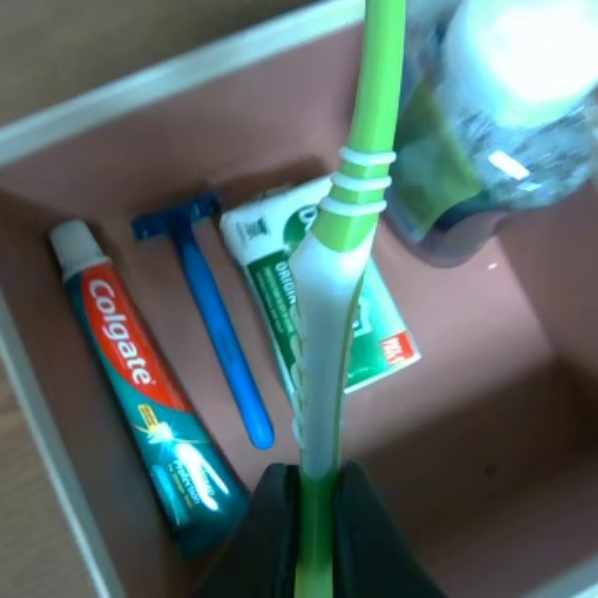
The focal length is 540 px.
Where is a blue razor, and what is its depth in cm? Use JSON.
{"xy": [170, 223], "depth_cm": 24.0}
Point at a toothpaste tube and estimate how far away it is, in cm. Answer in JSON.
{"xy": [200, 489], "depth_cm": 21.7}
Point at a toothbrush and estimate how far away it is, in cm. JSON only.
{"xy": [328, 259], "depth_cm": 7.5}
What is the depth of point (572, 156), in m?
0.158
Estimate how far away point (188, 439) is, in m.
0.219
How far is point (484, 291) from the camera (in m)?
0.251
